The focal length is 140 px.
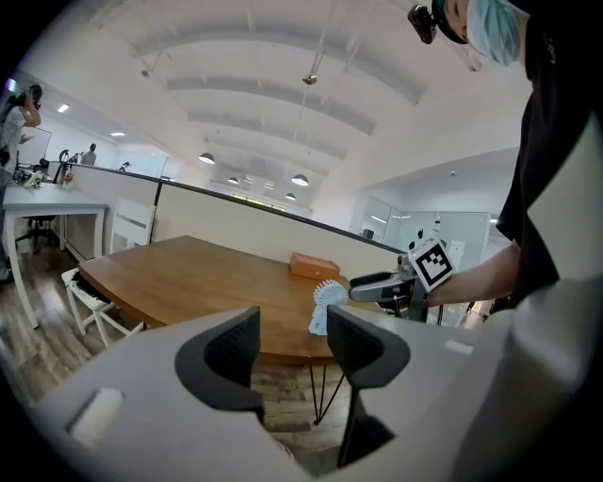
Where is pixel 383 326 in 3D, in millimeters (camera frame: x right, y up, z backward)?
(50, -53, -71)

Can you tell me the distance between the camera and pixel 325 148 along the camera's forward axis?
12.928ft

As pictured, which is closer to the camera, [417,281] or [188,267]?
[417,281]

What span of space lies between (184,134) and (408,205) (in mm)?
7185

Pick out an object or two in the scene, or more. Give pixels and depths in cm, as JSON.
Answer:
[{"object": "fan", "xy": [330, 293], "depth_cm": 29.4}]

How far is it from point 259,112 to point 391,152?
343.9 cm

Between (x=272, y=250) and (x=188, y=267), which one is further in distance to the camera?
(x=272, y=250)

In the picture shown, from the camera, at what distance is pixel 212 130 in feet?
11.871

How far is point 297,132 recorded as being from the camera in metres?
3.553

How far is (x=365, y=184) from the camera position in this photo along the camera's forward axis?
2850mm

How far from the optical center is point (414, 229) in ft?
11.414

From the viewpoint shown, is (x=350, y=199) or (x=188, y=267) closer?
(x=188, y=267)

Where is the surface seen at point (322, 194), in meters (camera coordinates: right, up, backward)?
(0.914, 1.880, -5.724)

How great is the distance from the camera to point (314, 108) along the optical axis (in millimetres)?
2672

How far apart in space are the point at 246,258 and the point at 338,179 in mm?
4567

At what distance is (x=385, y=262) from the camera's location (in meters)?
0.939

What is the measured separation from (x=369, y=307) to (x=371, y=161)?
10.584ft

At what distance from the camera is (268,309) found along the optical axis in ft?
1.136
